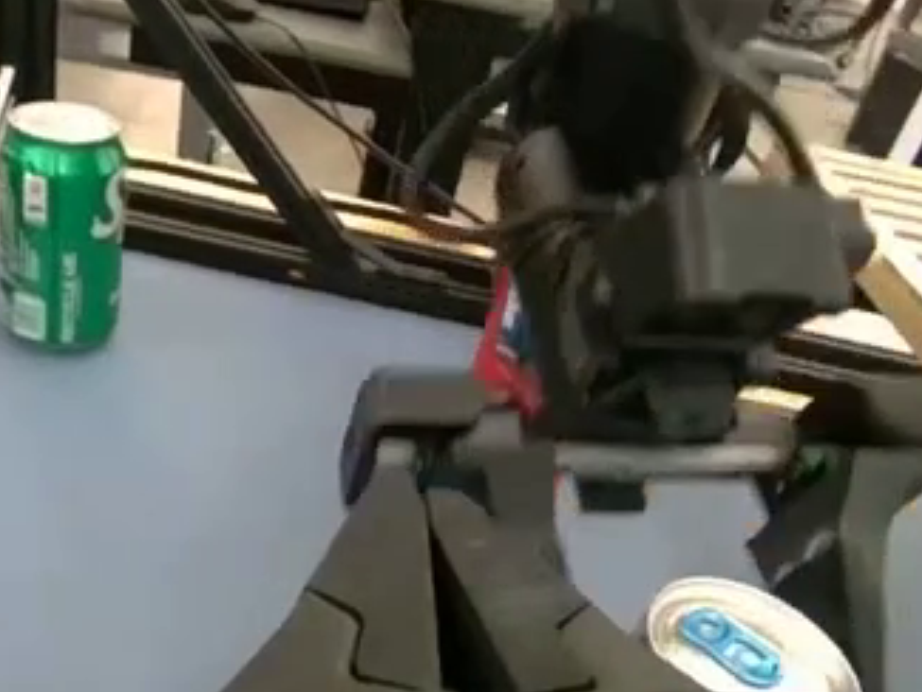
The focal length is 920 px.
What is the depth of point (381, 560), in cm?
8.3
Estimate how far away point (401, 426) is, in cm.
25.2
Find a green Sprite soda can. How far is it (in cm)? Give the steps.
Position in the image: (63, 154)
Edges: (60, 103), (60, 350)
Span in the image = 350 − 103 = 247 px
Real span ≈ 12.9 cm
Depth = focal length × real span ÷ span in the image = 920 × 12.9 ÷ 247 = 48.0 cm
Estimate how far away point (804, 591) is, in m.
0.264
